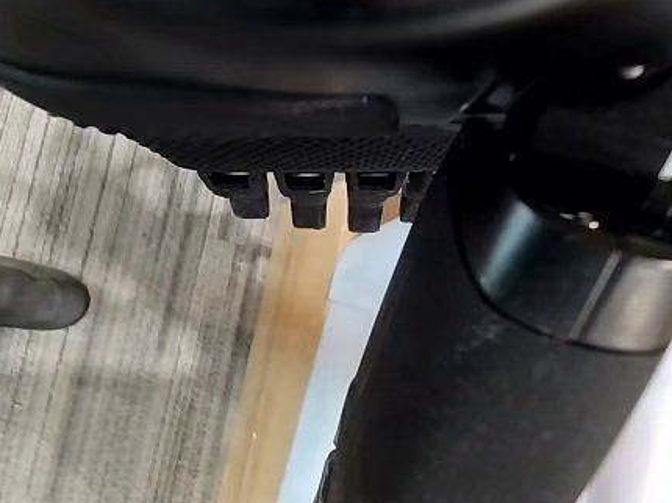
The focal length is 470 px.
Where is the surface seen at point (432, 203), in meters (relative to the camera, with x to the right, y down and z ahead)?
(0.013, -0.006, 0.064)

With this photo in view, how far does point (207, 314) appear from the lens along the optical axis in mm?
542

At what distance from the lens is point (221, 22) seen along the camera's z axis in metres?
0.05

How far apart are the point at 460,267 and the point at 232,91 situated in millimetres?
35

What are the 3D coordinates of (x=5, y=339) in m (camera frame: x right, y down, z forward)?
(-0.319, 0.086, 0.470)

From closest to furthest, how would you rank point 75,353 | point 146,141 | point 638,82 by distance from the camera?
1. point 638,82
2. point 146,141
3. point 75,353

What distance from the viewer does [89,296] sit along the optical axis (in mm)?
495

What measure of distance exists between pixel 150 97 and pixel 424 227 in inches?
1.53

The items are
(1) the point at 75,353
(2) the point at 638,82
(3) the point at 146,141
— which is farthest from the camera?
(1) the point at 75,353

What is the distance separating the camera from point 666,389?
146mm

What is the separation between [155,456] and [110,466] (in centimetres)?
4.4

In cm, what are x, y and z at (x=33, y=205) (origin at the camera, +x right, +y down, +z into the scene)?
(-29.8, -4.5, 48.2)

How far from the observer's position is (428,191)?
2.60 inches

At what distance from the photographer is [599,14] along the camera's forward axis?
0.05m

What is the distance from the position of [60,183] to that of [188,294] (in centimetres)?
16.9

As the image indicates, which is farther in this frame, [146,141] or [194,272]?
[194,272]

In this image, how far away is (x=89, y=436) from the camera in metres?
0.49

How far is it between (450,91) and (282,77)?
20mm

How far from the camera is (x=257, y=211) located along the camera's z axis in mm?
172

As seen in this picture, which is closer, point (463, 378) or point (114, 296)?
point (463, 378)

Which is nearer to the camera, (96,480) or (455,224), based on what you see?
(455,224)

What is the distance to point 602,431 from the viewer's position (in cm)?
6.5

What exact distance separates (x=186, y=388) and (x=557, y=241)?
53.4cm
